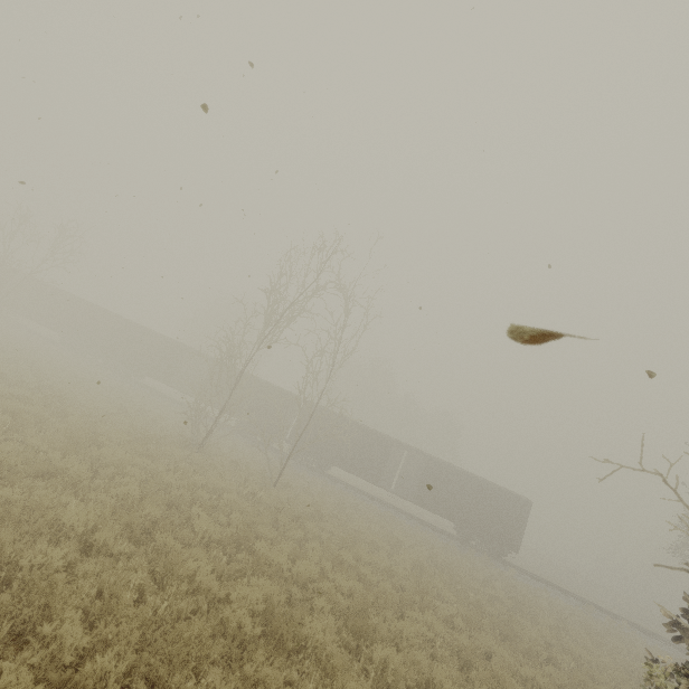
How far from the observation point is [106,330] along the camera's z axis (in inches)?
1325

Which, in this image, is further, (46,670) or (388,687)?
(388,687)

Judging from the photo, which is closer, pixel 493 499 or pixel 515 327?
pixel 515 327

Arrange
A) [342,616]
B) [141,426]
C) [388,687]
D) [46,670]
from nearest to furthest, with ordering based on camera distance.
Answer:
[46,670] < [388,687] < [342,616] < [141,426]

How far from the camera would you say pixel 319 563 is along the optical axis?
10312mm

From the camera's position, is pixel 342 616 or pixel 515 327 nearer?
pixel 515 327

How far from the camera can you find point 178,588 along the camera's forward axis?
19.0ft

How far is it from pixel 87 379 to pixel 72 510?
68.5ft

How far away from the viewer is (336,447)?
2830 centimetres

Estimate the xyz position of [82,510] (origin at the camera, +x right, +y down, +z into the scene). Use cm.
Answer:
(-516, 328, 700)

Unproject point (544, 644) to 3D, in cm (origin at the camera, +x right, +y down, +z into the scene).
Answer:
(663, 999, 1195)

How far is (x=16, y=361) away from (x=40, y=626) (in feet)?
61.5

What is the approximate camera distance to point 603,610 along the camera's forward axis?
80.5 ft

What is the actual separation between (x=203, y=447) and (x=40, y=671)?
1499 centimetres

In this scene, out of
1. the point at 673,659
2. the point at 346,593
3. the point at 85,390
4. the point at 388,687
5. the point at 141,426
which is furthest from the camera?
the point at 673,659

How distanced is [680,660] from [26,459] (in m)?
32.6

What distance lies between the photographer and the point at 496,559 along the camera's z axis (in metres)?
25.9

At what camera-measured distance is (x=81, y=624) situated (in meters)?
4.19

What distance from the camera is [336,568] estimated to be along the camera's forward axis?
388 inches

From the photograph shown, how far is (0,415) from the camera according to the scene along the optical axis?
9.56 metres
